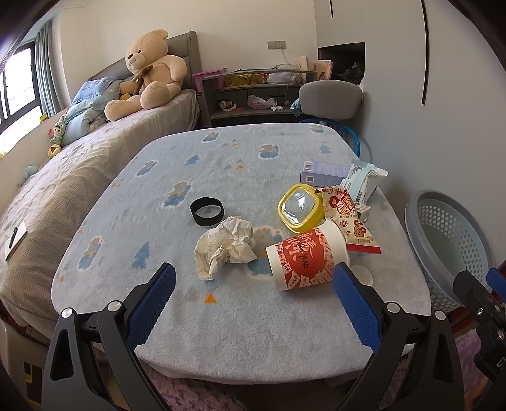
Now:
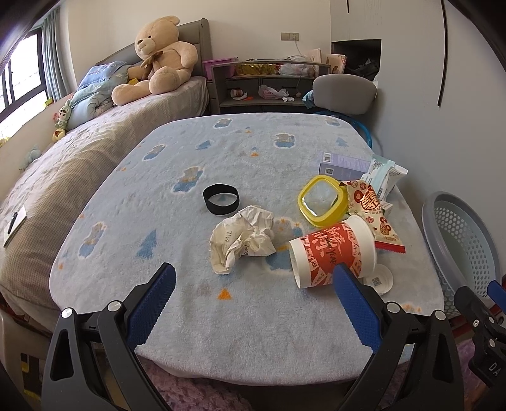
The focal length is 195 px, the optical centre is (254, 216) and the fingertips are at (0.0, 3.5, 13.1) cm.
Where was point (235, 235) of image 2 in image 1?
[217, 244]
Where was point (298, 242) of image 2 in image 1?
[273, 248]
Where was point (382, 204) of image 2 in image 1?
[358, 208]
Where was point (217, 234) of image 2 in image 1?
[201, 244]
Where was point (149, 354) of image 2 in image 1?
[144, 354]
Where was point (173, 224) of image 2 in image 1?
[164, 237]
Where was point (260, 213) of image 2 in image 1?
[239, 223]
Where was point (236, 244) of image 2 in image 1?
[218, 253]
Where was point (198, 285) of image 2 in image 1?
[186, 291]
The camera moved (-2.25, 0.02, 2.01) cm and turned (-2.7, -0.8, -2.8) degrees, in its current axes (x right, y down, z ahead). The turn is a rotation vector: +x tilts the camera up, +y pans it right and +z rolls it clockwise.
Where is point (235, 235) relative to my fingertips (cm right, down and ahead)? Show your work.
Match in image 1: (217, 244)
Lens distortion: small
With the camera's turn undone = (217, 244) rotated by (2.7, 0.8, 2.8) degrees = (219, 233)
Shift in x = 219 - 235 = -16 px
Pixels from centre = 219 - 254 = -35 px
Depth = (focal length * move right - pixels from centre * move ahead) / shift = (195 * (-2.25) - (-35) * 2.01) / (-16) = (-438.75 - (-70.35)) / (-16) = -368.4 / (-16) = 23.0 cm
Right of the camera = (x - centre x) * depth / focal length = (235 - 254) * 23.0 / 195 = -2.2 cm
Down from the camera = (y - centre y) * depth / focal length = (235 - 216) * 23.0 / 195 = 2.2 cm
From the fingertips = (right, down, depth) - fingertips = (-2.2, 2.2, 23.0) - (0.0, 3.5, 13.1) = (-2.2, -1.3, 9.9) cm
Between the fingers? no
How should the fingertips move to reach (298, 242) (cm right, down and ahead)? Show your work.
Match in image 1: (273, 248)
Lens distortion: small
With the camera's turn undone = (273, 248) rotated by (2.7, 0.8, 2.8) degrees = (274, 240)
Shift in x = 274 - 298 = -24 px
Pixels from centre = 274 - 254 = 20 px
Depth = (focal length * move right - pixels from centre * move ahead) / shift = (195 * (-2.25) - 20 * 2.01) / (-24) = (-438.75 - 40.2) / (-24) = -478.95 / (-24) = 20.0 cm
Right of the camera: about 4.6 cm
Down from the camera: about 2.8 cm
From the fingertips = (right, down, depth) - fingertips = (4.6, 2.8, 20.0) - (0.0, 3.5, 13.1) = (4.6, -0.7, 6.9) cm
Between the fingers? no
